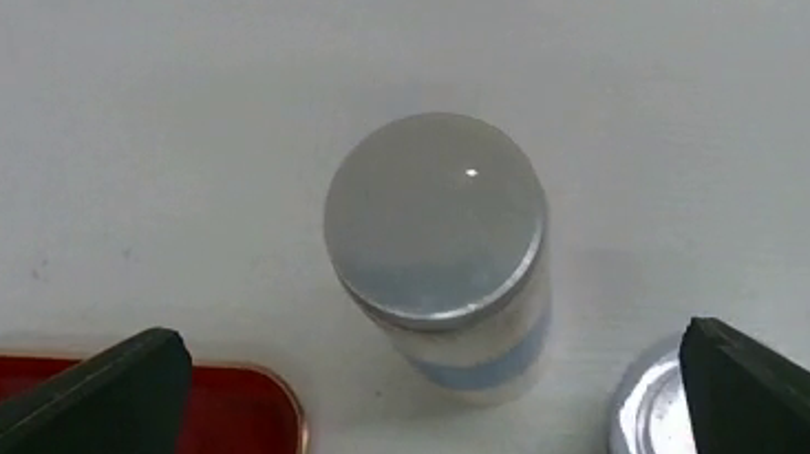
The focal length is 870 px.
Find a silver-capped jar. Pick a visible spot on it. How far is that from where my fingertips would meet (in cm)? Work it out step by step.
Where the fingertips would meet: at (431, 345), depth ≈ 14.9 cm
Silver-capped jar: at (435, 208), depth ≈ 22.3 cm
Ahead = object depth − fingertip depth = 22.3 − 14.9 = 7.4 cm
Right of the fingertips ≈ -0.1 cm
Down from the fingertips ≈ -2.5 cm
Distance = √(ahead² + right² + down²) = √(7.4² + (-0.1)² + (-2.5)²) = 7.8 cm
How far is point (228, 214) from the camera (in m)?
0.395
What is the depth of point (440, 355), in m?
0.250
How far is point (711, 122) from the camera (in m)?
0.383
